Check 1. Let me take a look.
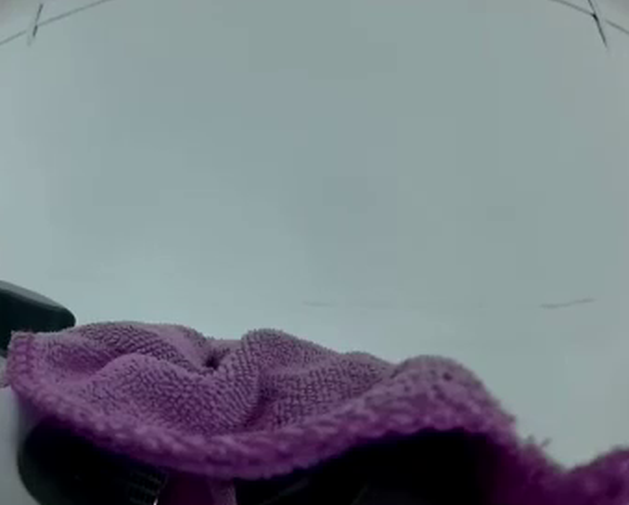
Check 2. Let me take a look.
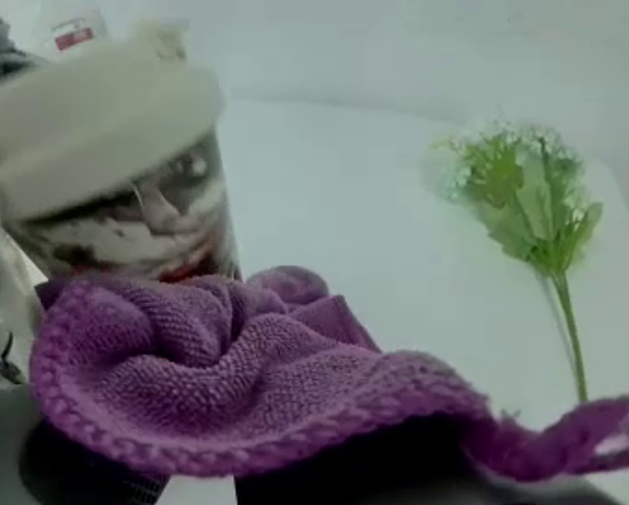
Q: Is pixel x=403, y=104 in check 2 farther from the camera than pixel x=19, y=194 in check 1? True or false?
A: false
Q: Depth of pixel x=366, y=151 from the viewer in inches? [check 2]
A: 15.7 inches
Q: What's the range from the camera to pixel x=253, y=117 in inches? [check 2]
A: 21.0 inches
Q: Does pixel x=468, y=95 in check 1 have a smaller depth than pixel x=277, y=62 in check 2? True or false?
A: false
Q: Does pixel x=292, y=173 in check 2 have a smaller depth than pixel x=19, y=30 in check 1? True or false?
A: true
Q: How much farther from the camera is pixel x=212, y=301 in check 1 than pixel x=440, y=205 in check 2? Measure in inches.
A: 17.3 inches
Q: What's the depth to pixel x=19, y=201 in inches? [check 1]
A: 26.3 inches
